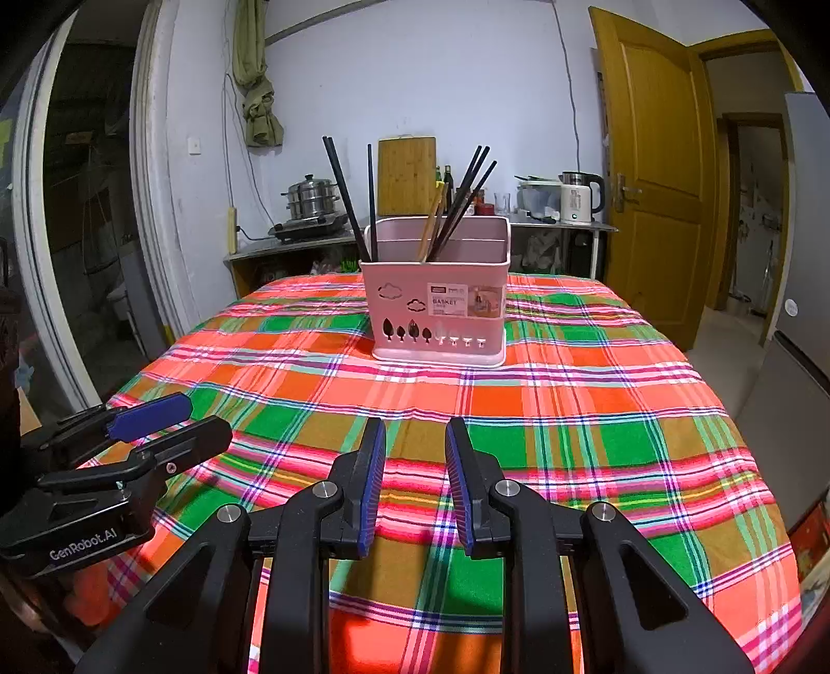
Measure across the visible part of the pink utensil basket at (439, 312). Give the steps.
Physical span ≈ 13.5 cm
Edge pixels: (365, 287), (505, 292)
Apparent span = √((505 - 365)² + (292 - 287)²) = 140 px
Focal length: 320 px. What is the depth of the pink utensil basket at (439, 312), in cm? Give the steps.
Depth = focal length · physical span / apparent span = 320 · 13.5 / 140 = 30.9 cm
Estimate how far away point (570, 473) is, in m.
0.19
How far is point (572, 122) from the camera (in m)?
1.26
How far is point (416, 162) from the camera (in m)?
1.45
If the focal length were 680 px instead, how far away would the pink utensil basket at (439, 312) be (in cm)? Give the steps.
Depth = focal length · physical span / apparent span = 680 · 13.5 / 140 = 65.6 cm
